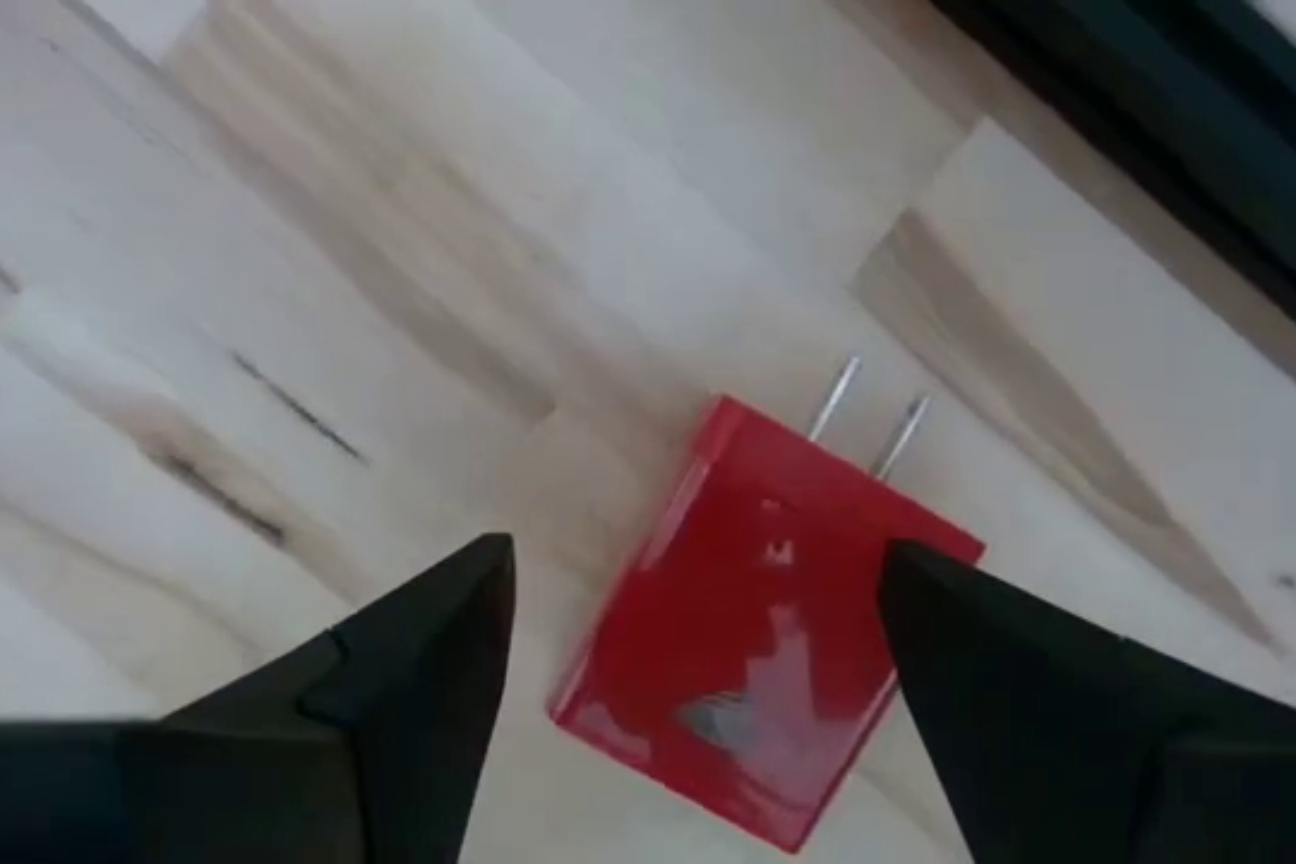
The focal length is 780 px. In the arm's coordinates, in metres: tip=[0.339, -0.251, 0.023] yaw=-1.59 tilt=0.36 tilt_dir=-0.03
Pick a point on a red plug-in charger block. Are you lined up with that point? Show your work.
Red plug-in charger block: at (730, 682)
Spot straight below the gripper: (690, 551)
Error right in the picture ≈ 0.006 m
Error up in the picture ≈ -0.022 m
Picture right, in the arm's axes = (cos(yaw), sin(yaw)) = (cos(-1.59), sin(-1.59)) = (-0.019, -1.000)
Picture up, in the arm's axes = (-sin(yaw), cos(yaw)) = (1.000, -0.019)
Move = error right × picture right + error up × picture up = 0.006 × (-0.019, -1.000) + (-0.022) × (1.000, -0.019) = (-0.022, -0.006) m
Target = tip + move = (0.339, -0.251) + (-0.022, -0.006) = (0.317, -0.257) m
Length of the move = √((-0.022)² + (-0.006)²) = 0.023 m
Lined up (within 0.02 m)? 0.023 ≥ 0.02, so no
